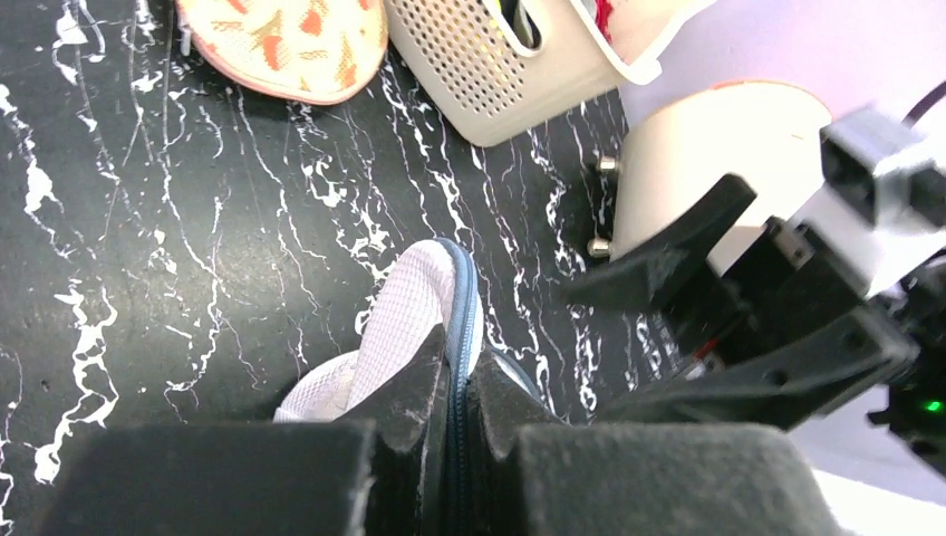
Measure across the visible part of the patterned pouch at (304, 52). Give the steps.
Real size ~ 15.6 cm
Opposite edges: (182, 52), (384, 52)
Size in pixels = 384 - 182 = 202 px
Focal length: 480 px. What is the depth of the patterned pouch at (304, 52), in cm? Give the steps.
Depth = focal length * real size / size in pixels = 480 * 15.6 / 202 = 37.1 cm
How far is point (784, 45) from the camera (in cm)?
63.5
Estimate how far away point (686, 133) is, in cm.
52.7
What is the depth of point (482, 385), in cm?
9.2
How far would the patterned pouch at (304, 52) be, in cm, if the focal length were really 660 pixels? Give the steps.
Depth = focal length * real size / size in pixels = 660 * 15.6 / 202 = 51.0 cm
